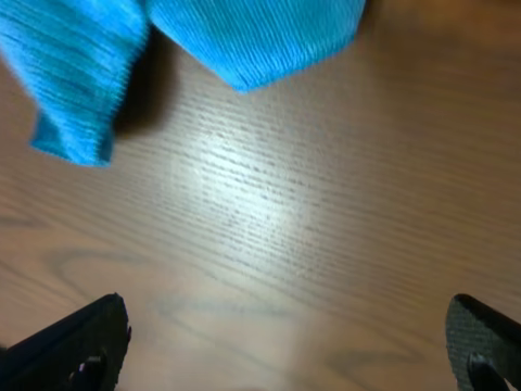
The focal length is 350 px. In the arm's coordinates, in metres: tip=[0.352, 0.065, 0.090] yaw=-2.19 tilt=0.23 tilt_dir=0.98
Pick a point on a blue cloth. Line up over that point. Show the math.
Blue cloth: at (71, 42)
Where the gripper would land: (326, 180)
Error right in the picture ≈ -0.111 m
Error up in the picture ≈ 0.067 m
Picture right, in the arm's axes = (cos(yaw), sin(yaw)) = (cos(-2.19), sin(-2.19)) = (-0.580, -0.814)
Picture up, in the arm's axes = (-sin(yaw), cos(yaw)) = (0.814, -0.580)
Move = error right * picture right + error up * picture up = -0.111 * (-0.580, -0.814) + 0.067 * (0.814, -0.580) = (0.119, 0.051) m
Target = tip + move = (0.352, 0.065) + (0.119, 0.051) = (0.471, 0.116) m
Length of the move = sqrt(0.119^2 + 0.051^2) = 0.129 m
Already lined up (within 0.02 m)? 0.129 >= 0.02, so no
